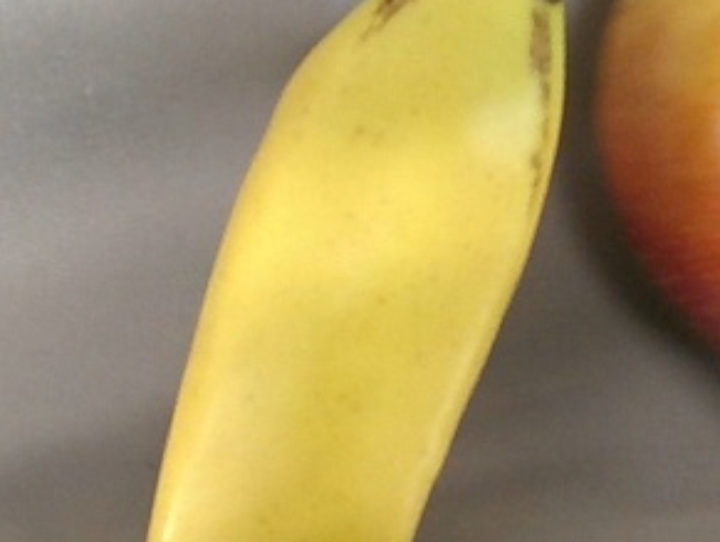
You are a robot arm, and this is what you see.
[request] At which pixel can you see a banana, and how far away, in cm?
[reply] column 350, row 379, 11 centimeters
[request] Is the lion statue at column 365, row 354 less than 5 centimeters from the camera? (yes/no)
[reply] I don't see the lion statue anywhere in the frame.
